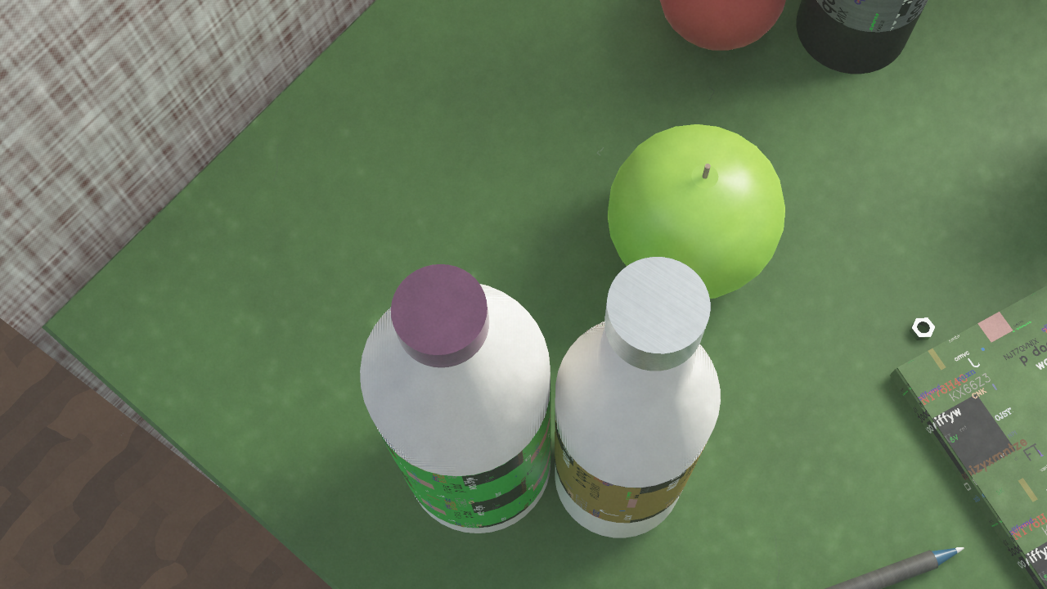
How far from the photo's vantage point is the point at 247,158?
2.056 ft

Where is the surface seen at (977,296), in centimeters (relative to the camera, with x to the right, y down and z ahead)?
(22.4, 0.1, 59.0)

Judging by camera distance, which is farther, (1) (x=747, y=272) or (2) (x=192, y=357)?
(2) (x=192, y=357)

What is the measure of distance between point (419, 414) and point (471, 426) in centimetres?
1.8

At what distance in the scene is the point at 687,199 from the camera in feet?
1.738

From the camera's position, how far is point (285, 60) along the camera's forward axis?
0.666m

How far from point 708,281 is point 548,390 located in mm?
141

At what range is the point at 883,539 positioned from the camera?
1.802 ft

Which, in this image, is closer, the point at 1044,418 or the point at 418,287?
the point at 418,287

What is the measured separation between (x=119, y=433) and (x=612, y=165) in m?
1.125

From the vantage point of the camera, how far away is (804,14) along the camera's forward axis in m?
0.628

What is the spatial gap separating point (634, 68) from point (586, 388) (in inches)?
11.09

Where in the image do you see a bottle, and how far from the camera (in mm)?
(461, 398), 396 mm

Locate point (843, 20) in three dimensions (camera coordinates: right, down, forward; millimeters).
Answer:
(160, -137, 597)

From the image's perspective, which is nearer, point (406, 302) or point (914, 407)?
point (406, 302)

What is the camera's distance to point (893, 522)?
0.552 metres

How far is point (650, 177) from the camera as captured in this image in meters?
0.538

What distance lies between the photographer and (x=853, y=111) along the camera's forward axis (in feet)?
2.060
